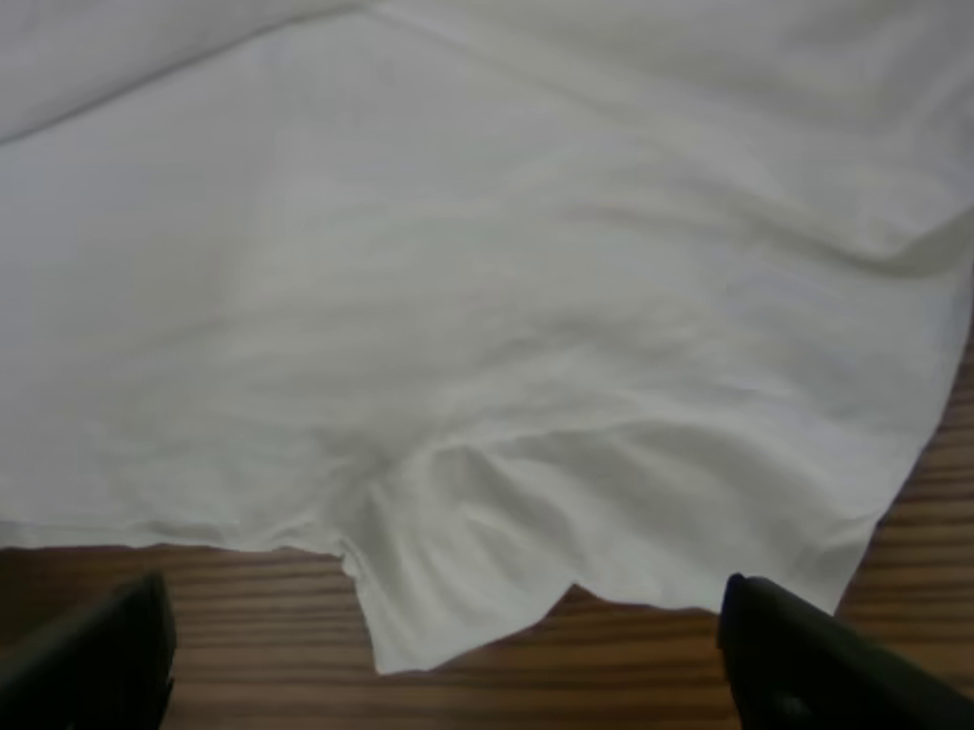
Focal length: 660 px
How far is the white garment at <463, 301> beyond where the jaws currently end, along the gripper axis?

5.3 inches

